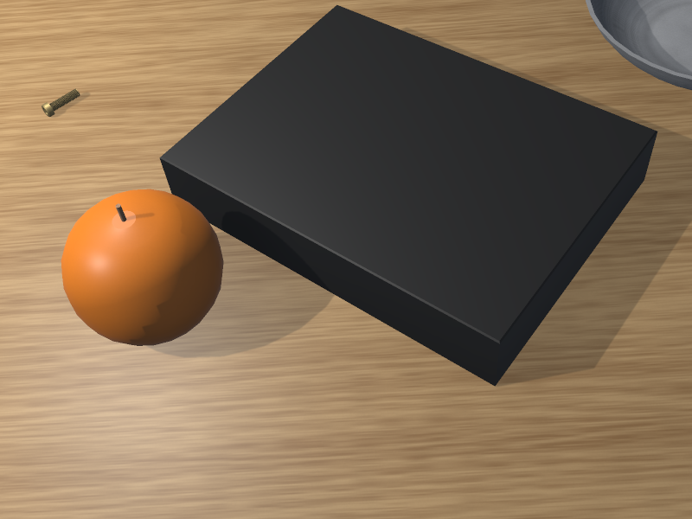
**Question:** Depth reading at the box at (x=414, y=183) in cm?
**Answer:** about 46.9 cm

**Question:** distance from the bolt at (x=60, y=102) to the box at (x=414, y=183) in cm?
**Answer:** about 26.5 cm

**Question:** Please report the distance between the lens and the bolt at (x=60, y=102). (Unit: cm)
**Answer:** about 58.6 cm

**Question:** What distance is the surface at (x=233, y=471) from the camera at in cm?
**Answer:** about 41.7 cm

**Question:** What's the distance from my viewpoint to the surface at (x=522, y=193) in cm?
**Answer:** about 45.9 cm

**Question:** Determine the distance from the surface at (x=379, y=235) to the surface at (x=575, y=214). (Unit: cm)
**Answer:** about 10.1 cm

